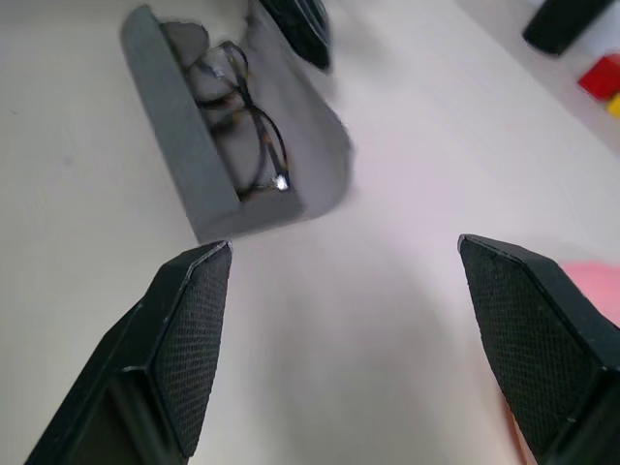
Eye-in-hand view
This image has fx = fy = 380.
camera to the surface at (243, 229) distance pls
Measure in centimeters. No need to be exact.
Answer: 21 centimeters.
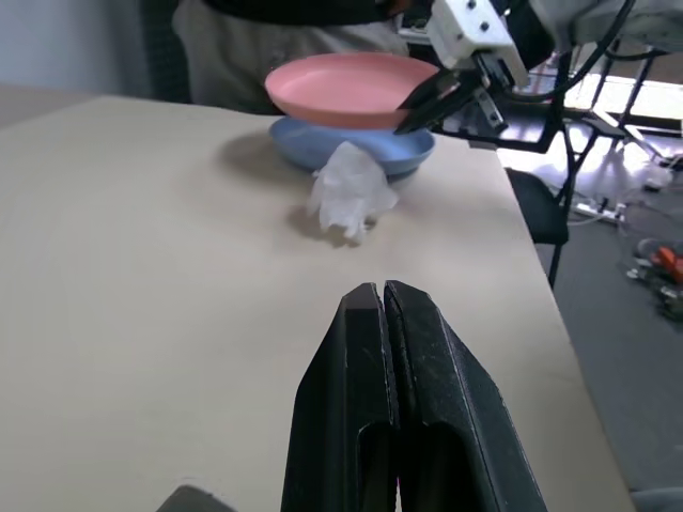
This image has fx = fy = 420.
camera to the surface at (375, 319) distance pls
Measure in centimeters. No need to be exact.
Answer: 8 centimeters.
